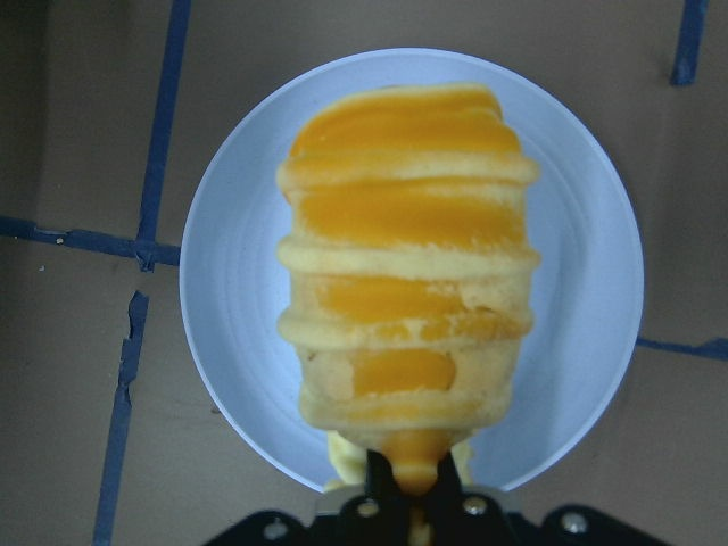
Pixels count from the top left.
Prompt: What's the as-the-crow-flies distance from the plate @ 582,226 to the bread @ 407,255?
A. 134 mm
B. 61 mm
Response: A. 134 mm

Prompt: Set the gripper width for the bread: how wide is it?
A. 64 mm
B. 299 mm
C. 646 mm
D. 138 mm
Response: A. 64 mm

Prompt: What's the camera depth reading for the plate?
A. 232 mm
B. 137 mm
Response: A. 232 mm

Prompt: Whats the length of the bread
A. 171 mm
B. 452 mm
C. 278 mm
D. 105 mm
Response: D. 105 mm

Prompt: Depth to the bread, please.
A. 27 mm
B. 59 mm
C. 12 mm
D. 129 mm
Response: D. 129 mm

